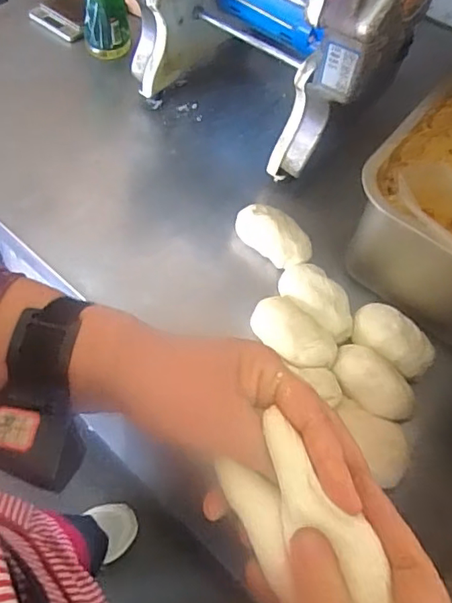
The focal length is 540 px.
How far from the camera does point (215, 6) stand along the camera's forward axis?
696 mm

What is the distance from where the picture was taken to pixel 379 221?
585 mm

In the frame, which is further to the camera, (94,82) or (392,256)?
(94,82)

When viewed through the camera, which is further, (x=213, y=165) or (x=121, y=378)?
(x=213, y=165)

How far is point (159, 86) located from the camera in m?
0.721

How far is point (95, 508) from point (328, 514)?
3.358 feet

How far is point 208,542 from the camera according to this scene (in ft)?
3.829

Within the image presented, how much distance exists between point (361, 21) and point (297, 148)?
19.4 centimetres

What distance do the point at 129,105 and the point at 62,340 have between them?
55.0 cm

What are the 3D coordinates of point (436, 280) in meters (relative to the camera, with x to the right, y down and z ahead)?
(0.215, -0.027, 0.592)

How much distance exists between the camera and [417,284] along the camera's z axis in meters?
0.609

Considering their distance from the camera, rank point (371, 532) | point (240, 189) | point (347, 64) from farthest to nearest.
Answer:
point (240, 189) > point (347, 64) > point (371, 532)

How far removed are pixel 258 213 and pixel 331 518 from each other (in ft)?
1.341

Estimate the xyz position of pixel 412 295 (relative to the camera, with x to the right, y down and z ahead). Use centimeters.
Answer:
(19.9, -1.1, 61.8)

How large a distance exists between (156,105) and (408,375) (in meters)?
0.481

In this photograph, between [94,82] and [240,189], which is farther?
[94,82]

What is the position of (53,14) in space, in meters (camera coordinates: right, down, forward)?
(-0.283, -0.471, 0.798)

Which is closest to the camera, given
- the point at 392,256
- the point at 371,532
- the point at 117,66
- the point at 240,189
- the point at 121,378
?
the point at 371,532

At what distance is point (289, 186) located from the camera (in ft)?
2.333

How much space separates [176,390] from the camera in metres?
0.292

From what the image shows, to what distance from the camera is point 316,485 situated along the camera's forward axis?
0.277 m

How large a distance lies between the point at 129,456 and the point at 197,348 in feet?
3.279

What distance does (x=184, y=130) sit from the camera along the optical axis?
732mm
